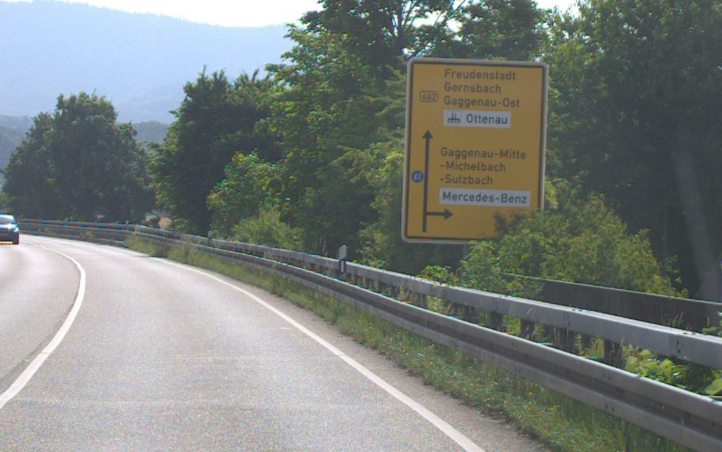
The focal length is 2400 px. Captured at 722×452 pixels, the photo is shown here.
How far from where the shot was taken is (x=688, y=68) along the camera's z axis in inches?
2684

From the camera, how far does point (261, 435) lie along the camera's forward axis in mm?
17620

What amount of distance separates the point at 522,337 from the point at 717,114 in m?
48.5

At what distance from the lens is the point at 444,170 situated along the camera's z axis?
39.8 metres

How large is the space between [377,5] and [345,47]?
39.4ft

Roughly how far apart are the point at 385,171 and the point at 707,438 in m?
32.7

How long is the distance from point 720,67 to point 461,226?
3106 cm

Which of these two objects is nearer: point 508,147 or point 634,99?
point 508,147

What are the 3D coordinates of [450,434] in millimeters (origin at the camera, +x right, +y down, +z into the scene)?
(673, 1552, 18091)

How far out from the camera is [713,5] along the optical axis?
228ft

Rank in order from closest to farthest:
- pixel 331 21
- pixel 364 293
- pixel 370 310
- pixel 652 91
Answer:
pixel 370 310 < pixel 364 293 < pixel 331 21 < pixel 652 91

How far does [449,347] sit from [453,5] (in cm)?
3202

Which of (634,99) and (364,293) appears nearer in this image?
(364,293)

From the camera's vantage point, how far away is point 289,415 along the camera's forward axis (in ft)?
63.8

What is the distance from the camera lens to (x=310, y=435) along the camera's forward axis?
58.0 feet

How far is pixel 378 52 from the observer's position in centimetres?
5761

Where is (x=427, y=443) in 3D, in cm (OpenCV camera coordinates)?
(48, 154, 1714)

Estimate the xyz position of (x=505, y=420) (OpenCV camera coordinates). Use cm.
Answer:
(116, 156, 1946)

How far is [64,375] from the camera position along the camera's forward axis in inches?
956

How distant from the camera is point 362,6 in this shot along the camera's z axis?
188 ft

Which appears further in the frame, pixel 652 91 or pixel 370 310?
pixel 652 91

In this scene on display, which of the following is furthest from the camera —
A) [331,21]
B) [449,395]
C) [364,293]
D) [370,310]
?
[331,21]

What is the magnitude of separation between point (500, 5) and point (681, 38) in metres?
11.4
